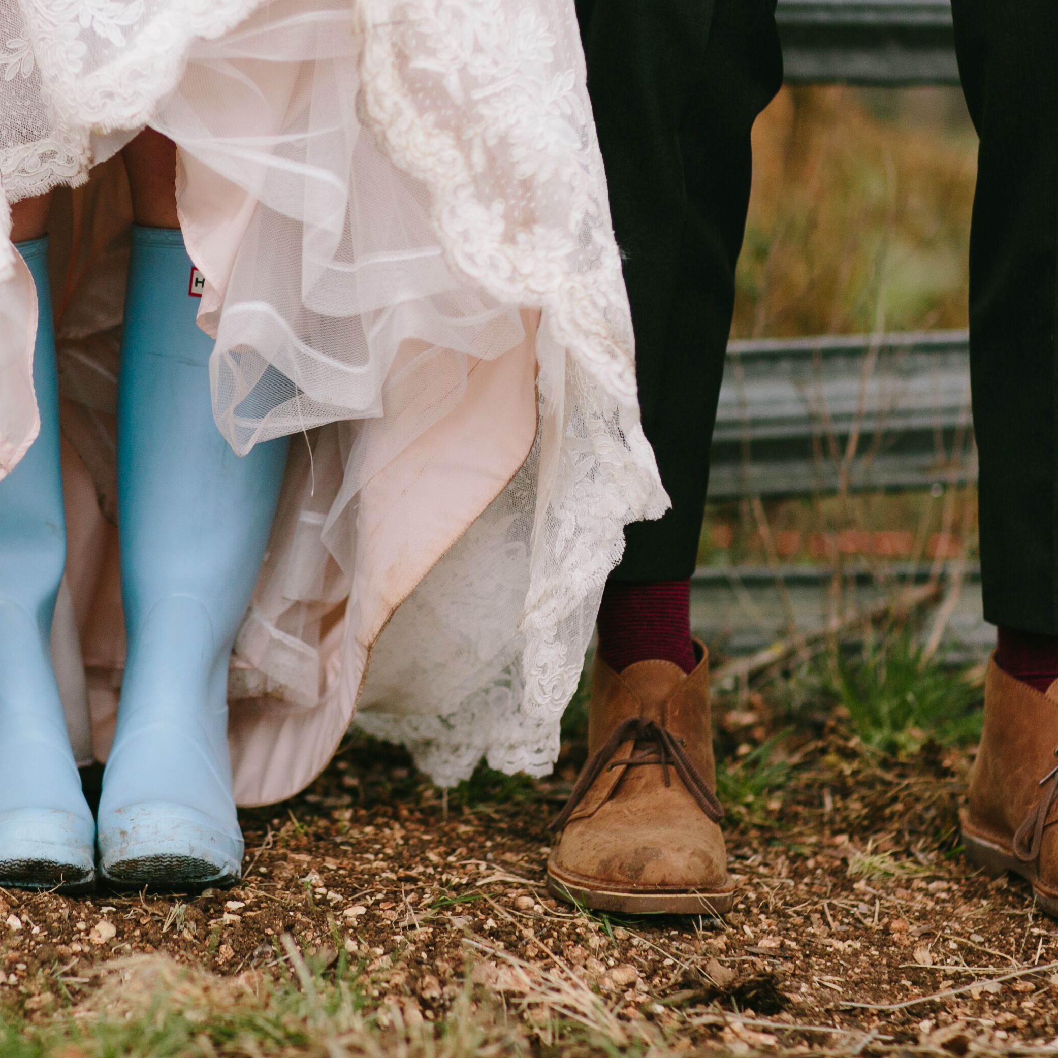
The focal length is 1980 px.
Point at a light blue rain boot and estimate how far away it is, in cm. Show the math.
Pixel: (178, 588)
Edge pixels: (172, 884), (178, 232)
Apparent size = √((178 − 172)² + (884 − 232)²) = 652 px
Physical size ≈ 40.3 cm
Distance = focal length × physical size / apparent size = 1980 × 40.3 / 652 = 122.4 cm
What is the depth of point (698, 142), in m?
1.223
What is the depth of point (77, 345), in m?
1.356
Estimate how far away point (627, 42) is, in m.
1.205
